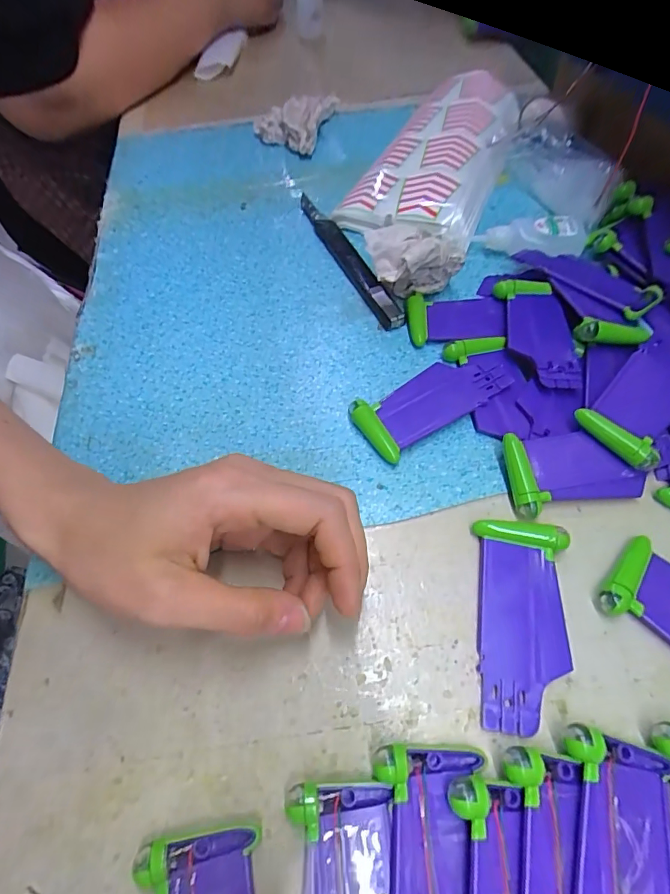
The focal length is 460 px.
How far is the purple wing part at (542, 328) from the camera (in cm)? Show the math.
Opposite edges: (520, 279), (553, 389)
Actual size across the view ~ 7.1 cm
Size in the image = sqrt((553 - 520)**2 + (389 - 279)**2) = 115 px
Distance = focal length * actual size / size in the image = 460 * 7.1 / 115 = 28.4 cm
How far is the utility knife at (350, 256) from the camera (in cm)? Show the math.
Opposite edges: (303, 193), (399, 326)
Actual size across the view ~ 12.1 cm
Size in the image = sqrt((399 - 303)**2 + (326 - 193)**2) = 164 px
Distance = focal length * actual size / size in the image = 460 * 12.1 / 164 = 33.9 cm
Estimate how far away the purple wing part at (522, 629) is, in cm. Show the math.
Opposite edges: (519, 521), (526, 738)
Actual size across the view ~ 9.8 cm
Size in the image = sqrt((526 - 519)**2 + (738 - 521)**2) = 217 px
Distance = focal length * actual size / size in the image = 460 * 9.8 / 217 = 20.8 cm
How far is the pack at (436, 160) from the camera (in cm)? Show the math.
Opposite edges: (487, 71), (356, 231)
Actual size across the view ~ 18.4 cm
Size in the image = sqrt((487 - 356)**2 + (231 - 71)**2) = 207 px
Distance = focal length * actual size / size in the image = 460 * 18.4 / 207 = 40.9 cm
